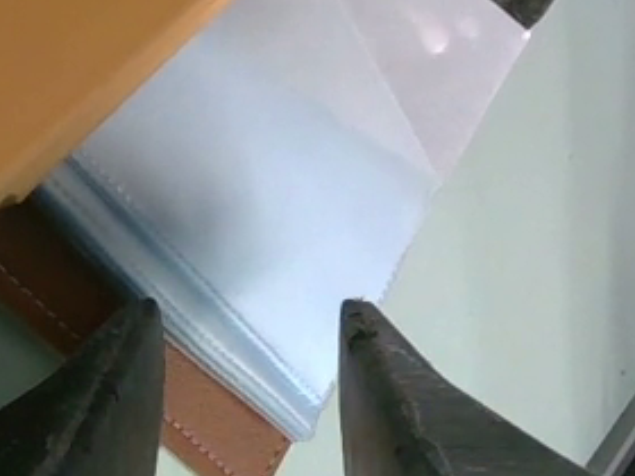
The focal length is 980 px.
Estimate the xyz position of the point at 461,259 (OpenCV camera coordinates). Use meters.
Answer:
(0.036, 0.005, 0.249)

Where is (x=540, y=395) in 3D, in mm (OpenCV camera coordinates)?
(68, 49, 308)

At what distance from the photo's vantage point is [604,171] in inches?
13.11

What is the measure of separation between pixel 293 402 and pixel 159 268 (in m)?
0.042

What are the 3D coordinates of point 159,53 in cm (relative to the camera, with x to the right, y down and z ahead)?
(-1.7, -1.9, 10.1)

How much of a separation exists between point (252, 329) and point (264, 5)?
5.2cm

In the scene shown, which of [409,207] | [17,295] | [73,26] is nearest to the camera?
[73,26]

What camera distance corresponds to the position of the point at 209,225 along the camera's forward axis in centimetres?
14.8

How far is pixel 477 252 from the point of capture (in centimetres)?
25.8

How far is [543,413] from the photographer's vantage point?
31.2cm

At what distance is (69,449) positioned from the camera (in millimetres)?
87

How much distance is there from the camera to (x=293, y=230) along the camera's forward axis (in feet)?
0.536

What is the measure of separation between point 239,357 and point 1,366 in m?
0.040

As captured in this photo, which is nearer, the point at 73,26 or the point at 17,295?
the point at 73,26

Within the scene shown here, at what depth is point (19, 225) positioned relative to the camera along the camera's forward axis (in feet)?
0.409

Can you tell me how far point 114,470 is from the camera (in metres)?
0.099

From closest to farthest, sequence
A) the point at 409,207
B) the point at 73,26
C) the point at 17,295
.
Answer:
1. the point at 73,26
2. the point at 17,295
3. the point at 409,207

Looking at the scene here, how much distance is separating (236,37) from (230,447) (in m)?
0.069

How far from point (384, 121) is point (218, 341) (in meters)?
0.053

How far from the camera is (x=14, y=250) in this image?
0.125 meters
